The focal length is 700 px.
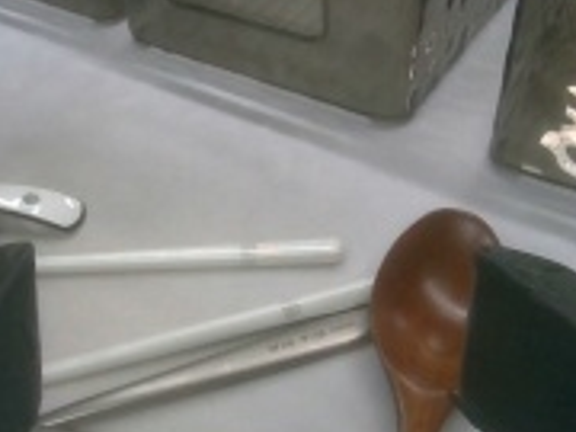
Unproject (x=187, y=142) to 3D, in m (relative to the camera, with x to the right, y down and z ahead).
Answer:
(-0.044, -0.031, 0.296)

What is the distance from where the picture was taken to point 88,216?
10.57 inches

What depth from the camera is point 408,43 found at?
0.264m

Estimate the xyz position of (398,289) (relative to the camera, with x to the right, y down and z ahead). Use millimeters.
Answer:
(33, 23, 219)

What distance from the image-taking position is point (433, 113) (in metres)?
0.298

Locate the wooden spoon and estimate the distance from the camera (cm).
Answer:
(414, 353), 20.6 cm

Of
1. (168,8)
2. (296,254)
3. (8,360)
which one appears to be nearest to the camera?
(8,360)

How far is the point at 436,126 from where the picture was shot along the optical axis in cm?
29.2

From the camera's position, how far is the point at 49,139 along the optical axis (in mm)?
302

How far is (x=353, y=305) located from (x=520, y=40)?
10.0 cm

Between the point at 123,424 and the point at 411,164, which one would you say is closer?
the point at 123,424

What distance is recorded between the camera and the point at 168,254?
0.252 meters

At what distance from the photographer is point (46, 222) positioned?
0.259 meters

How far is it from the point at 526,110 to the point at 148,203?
140 millimetres

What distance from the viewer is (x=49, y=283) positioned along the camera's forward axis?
247mm

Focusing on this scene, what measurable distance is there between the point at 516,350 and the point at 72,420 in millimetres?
153

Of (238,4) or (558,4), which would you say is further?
(238,4)
